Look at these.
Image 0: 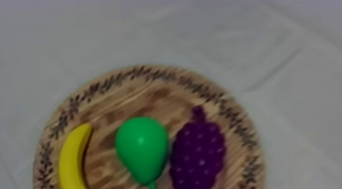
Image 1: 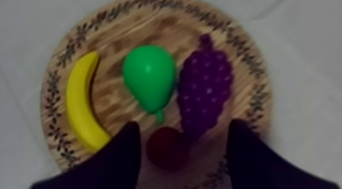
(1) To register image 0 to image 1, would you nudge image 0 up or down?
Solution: up
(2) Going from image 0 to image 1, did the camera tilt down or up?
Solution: down
